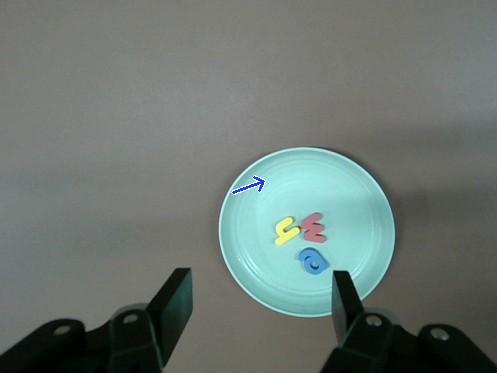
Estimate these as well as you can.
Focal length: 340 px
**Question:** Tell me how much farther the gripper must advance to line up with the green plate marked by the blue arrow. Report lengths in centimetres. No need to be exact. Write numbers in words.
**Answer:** twenty-four centimetres

